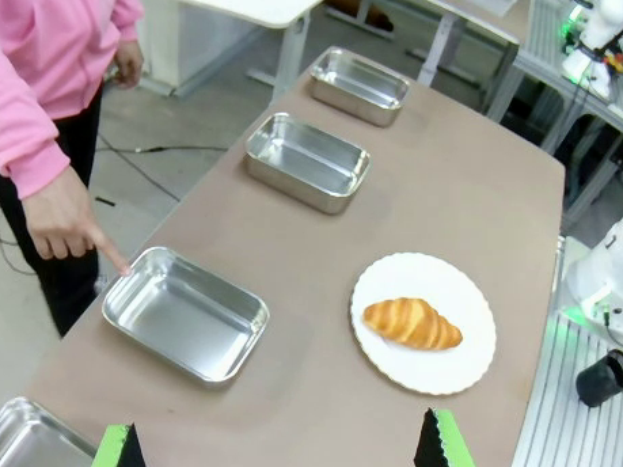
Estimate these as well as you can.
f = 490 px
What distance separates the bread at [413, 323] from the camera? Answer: Somewhere near 62.2 centimeters.
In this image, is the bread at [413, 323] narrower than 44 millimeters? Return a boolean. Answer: false
